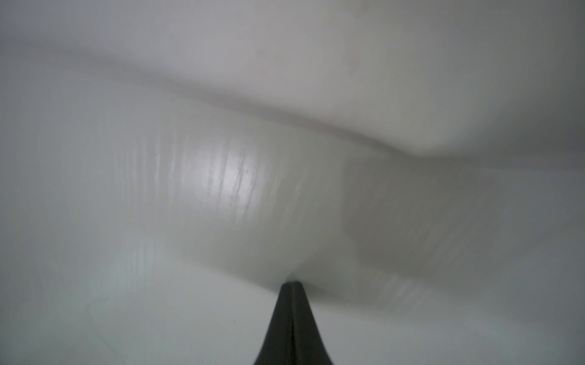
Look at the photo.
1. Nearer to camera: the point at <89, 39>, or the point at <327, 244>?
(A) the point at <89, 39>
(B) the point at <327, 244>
(A) the point at <89, 39>
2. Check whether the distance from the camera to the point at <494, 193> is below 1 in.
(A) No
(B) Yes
(A) No
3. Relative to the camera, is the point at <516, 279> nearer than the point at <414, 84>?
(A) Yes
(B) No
(B) No
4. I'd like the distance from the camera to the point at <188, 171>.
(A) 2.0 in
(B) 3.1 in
(B) 3.1 in
